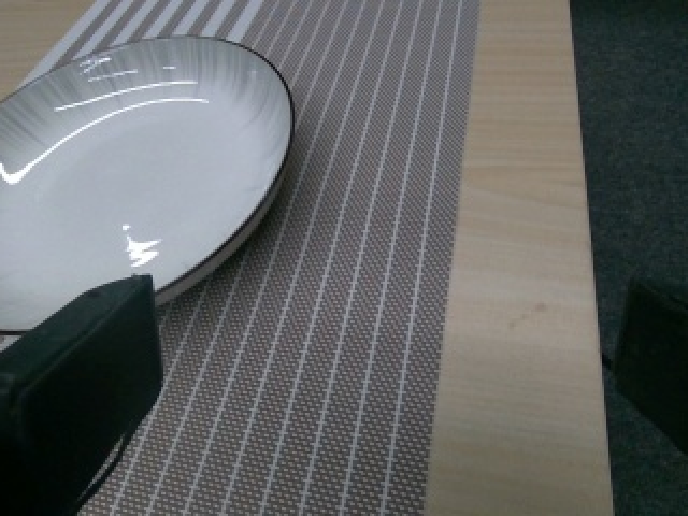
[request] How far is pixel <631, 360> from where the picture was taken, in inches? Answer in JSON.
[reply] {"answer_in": 3.2}
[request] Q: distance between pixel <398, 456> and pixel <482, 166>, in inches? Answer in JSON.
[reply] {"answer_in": 5.3}
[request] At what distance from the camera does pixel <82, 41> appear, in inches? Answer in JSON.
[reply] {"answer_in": 13.4}
